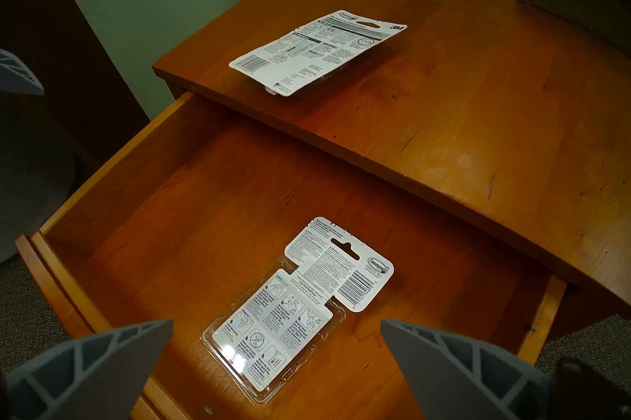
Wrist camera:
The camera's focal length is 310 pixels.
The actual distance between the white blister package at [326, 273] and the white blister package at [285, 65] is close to 20.4 centimetres.
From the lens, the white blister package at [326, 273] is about 29.2 centimetres away.
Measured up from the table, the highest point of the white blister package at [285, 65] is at 3.1 centimetres.
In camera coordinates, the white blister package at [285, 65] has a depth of 28.9 centimetres.
